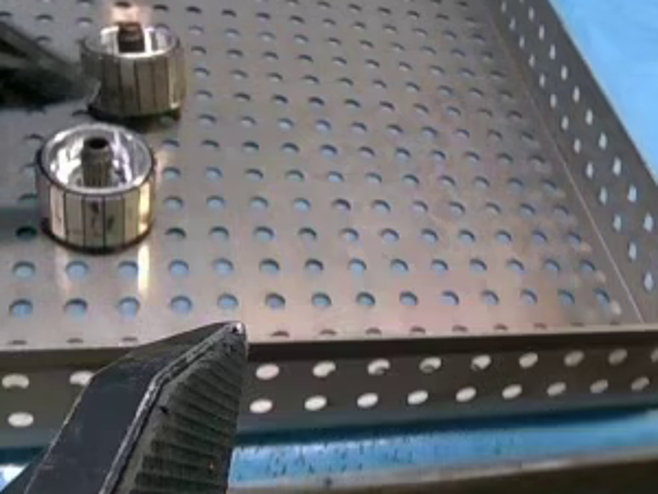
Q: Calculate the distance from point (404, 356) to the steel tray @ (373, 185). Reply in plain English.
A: The direct distance between point (404, 356) and the steel tray @ (373, 185) works out to 11.8 centimeters.
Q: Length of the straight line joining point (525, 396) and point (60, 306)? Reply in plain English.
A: A string stretched from point (525, 396) to point (60, 306) would measure 13.4 centimeters.
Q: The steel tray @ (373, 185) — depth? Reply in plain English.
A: The image puts the steel tray @ (373, 185) at a depth of 31.7 centimeters.
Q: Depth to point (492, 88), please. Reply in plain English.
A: From where the picture was taken, point (492, 88) is about 37.8 centimeters away.
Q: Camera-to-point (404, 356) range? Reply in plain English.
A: The range from the camera to point (404, 356) is 21.0 centimeters.
